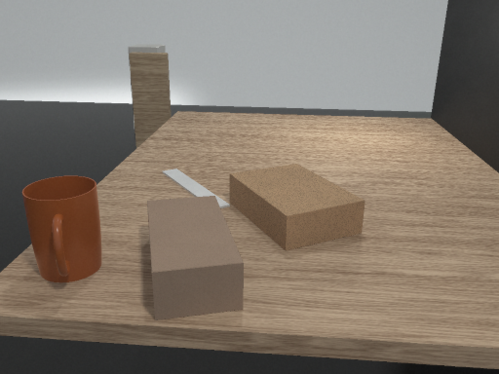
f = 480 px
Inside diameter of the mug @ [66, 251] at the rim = 8.1cm
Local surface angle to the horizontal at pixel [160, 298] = 90 degrees
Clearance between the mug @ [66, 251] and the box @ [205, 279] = 6.0cm
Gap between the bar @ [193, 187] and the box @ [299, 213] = 0.6cm
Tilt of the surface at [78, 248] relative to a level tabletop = 87 degrees
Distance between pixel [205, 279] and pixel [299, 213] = 19.3cm
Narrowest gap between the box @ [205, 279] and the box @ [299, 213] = 6.6cm
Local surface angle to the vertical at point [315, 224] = 0 degrees
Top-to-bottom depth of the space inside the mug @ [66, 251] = 10.8cm
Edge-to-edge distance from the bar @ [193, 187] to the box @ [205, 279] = 8.4cm
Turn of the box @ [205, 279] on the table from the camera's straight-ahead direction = 13 degrees
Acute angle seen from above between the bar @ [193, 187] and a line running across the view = 58 degrees
